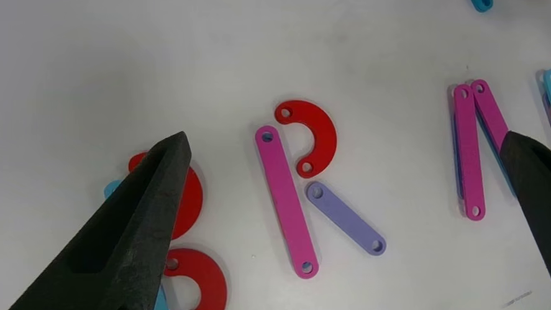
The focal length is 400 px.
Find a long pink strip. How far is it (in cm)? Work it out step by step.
Location: (468, 159)
Edge pixels: (461, 84), (474, 220)
Apparent span = sqrt((474 - 461)^2 + (220 - 84)^2) = 137 px
Actual span: about 13.0 cm
Depth = focal length * actual span / apparent span = 400 * 13.0 / 137 = 38.0 cm
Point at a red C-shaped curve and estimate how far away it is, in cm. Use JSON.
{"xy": [297, 110], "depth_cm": 34.9}
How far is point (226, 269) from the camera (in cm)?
32.4
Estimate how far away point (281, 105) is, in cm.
34.7
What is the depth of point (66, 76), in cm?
31.3
